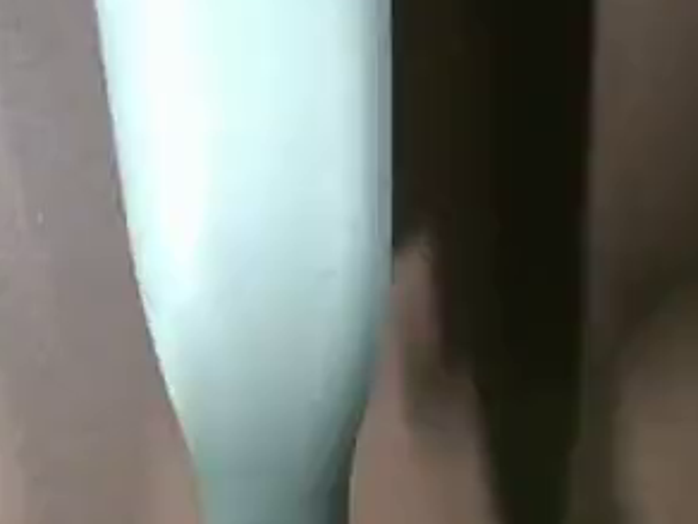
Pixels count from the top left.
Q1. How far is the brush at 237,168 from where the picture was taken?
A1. Roughly 0.109 metres.

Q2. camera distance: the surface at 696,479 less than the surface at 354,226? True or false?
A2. False.

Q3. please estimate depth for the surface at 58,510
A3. Depth: 0.218 metres.

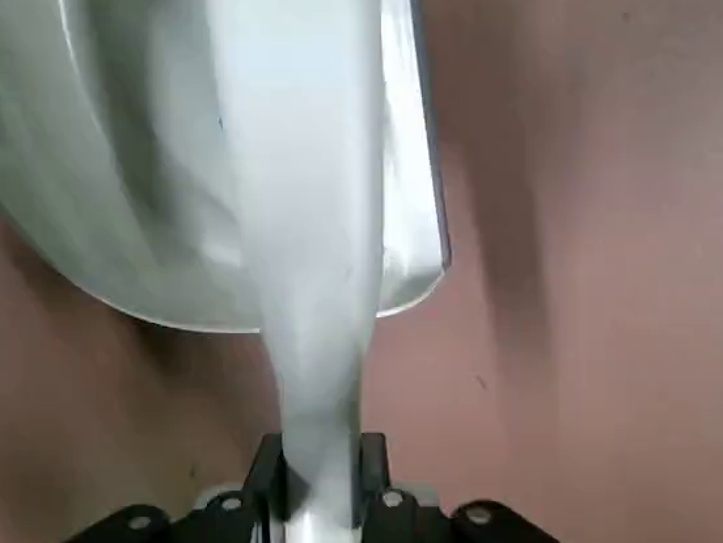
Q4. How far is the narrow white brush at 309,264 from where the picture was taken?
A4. Roughly 0.118 metres.

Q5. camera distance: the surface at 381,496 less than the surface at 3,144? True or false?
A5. True.

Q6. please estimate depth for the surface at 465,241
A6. Depth: 0.250 metres.

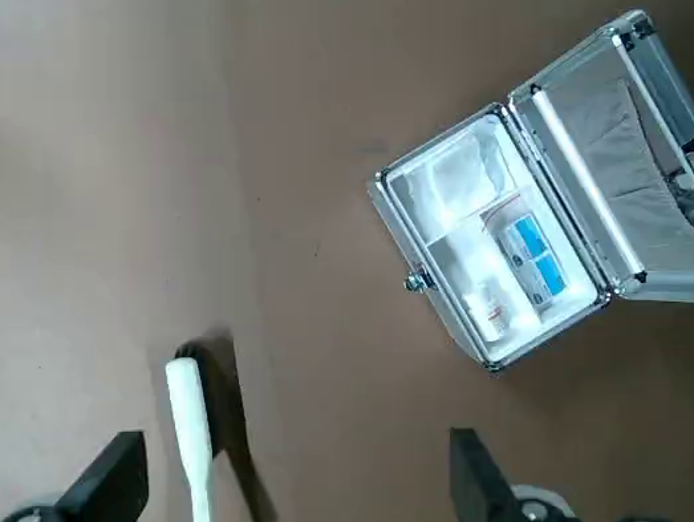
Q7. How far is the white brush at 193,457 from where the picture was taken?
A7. Roughly 0.596 metres.

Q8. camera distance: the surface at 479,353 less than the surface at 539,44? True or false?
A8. True.

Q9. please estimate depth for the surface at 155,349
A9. Depth: 0.650 metres.

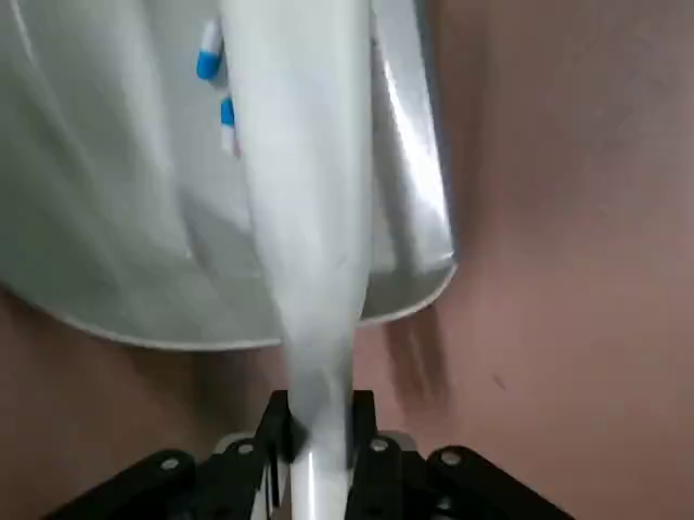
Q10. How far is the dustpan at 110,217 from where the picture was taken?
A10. Roughly 0.196 metres.

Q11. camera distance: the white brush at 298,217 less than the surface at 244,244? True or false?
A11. True.

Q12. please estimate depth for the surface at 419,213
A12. Depth: 0.188 metres.

